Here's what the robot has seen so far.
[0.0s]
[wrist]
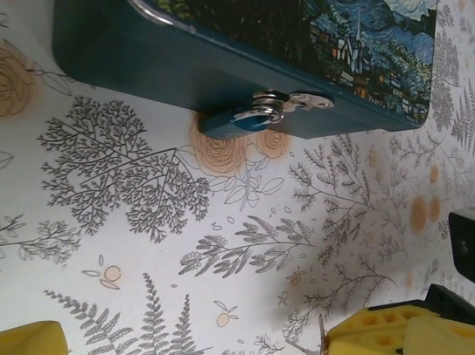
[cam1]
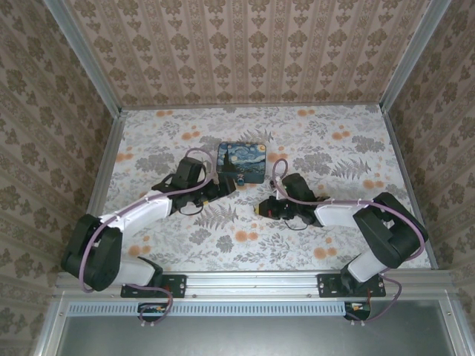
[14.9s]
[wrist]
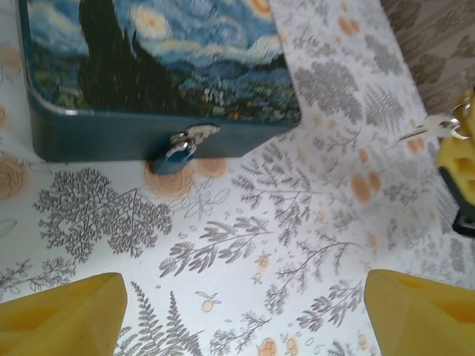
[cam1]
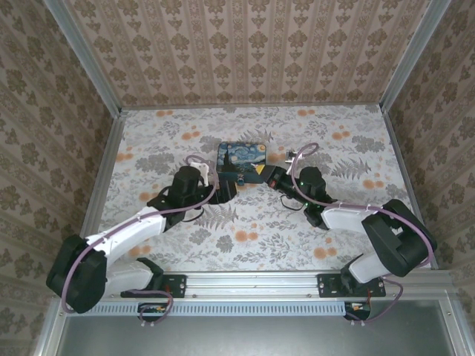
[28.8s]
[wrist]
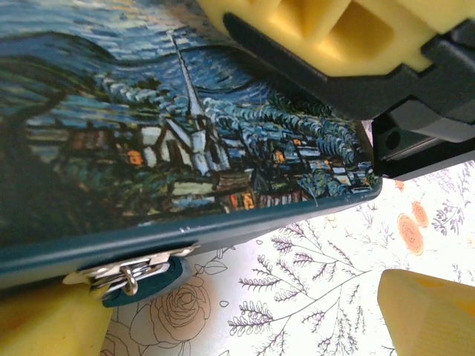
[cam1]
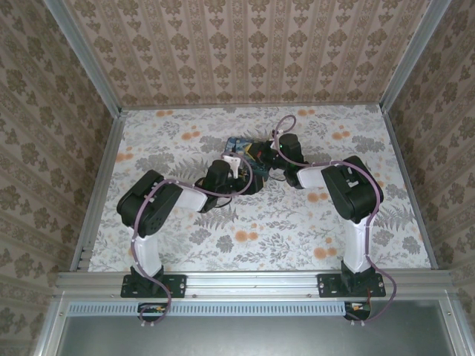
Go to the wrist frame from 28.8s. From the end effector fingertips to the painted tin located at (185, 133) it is two inches.
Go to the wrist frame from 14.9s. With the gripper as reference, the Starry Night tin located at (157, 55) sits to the left.
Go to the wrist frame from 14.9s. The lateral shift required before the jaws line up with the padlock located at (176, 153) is two inches to the left.
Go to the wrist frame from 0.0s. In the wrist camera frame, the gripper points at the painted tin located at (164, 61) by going up.
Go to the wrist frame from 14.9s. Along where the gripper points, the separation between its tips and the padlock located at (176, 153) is five inches.
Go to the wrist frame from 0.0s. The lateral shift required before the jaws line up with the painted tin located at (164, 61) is one inch to the left.
